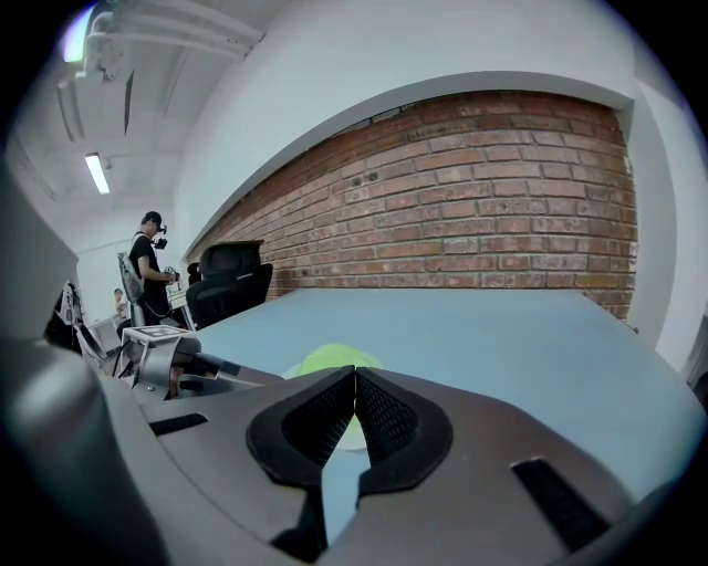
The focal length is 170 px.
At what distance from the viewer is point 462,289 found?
499 mm

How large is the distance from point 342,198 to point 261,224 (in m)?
0.636

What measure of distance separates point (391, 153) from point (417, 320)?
1.849 ft

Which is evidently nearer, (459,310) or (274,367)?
(274,367)

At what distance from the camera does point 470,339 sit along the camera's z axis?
0.258 metres

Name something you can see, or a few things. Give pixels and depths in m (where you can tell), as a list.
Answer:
- person [151, 265]
- vegetable [330, 358]
- brick wall [477, 244]: 0.448 m

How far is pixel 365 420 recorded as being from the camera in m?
0.088

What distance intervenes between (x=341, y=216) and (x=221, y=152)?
1.153 metres

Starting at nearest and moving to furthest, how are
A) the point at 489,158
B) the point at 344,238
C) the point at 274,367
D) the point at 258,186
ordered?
the point at 274,367
the point at 489,158
the point at 344,238
the point at 258,186

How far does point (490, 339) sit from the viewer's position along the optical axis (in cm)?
24.2

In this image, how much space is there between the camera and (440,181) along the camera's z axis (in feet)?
1.484

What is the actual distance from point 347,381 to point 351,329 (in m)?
0.285

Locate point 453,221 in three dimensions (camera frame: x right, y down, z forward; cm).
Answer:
(31.1, -19.6, 46.9)

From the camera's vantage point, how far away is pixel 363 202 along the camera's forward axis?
23.71 inches

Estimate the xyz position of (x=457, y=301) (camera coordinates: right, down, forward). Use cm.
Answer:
(28.7, 5.1, 42.4)

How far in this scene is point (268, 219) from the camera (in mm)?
912

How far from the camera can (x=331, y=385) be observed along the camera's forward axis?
0.081 m

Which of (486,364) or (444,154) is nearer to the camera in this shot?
(486,364)
